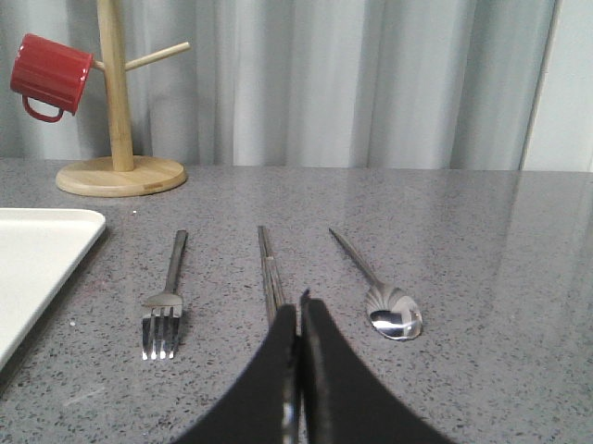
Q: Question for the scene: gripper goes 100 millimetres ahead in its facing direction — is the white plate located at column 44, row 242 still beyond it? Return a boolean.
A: true
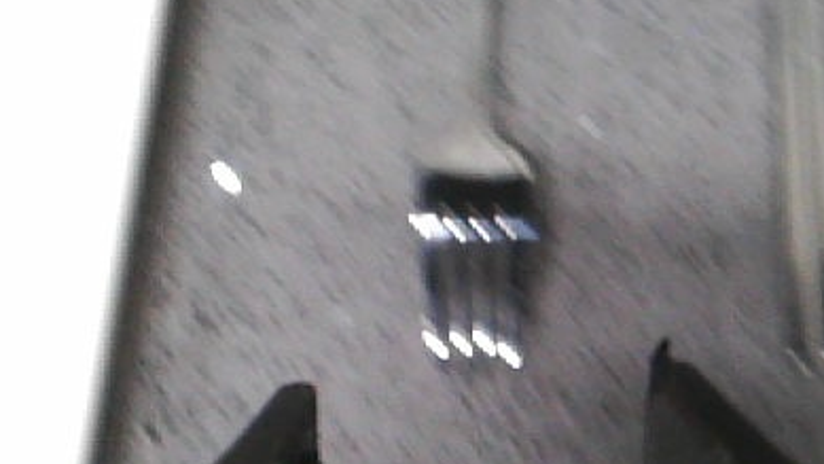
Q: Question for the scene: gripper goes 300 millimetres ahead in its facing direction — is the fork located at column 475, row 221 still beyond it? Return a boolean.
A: false
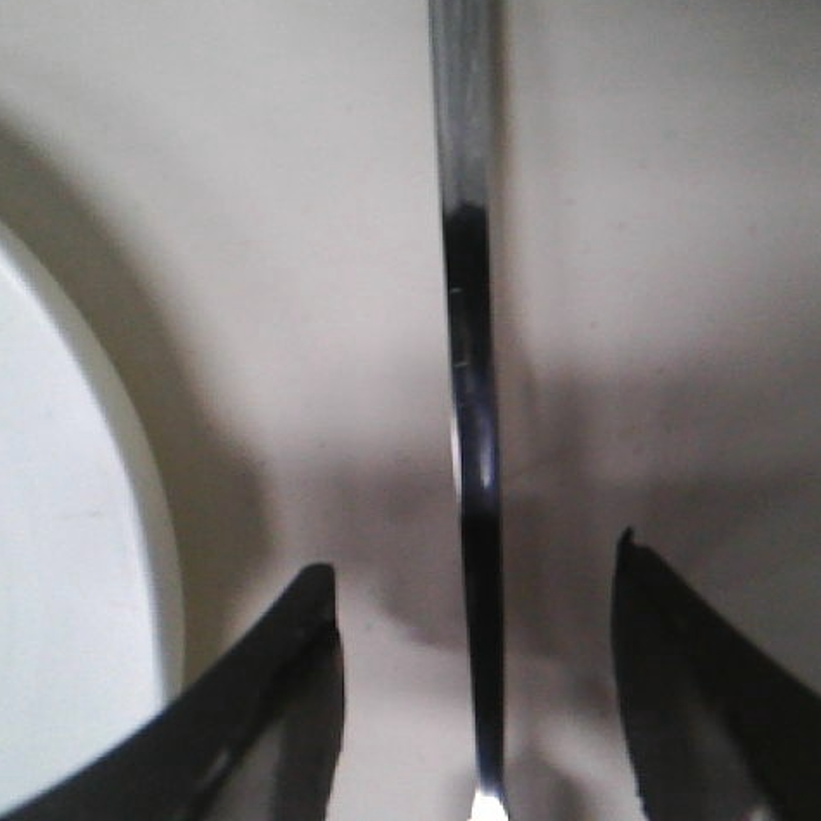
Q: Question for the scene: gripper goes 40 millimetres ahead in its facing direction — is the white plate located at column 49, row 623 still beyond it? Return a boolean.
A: false
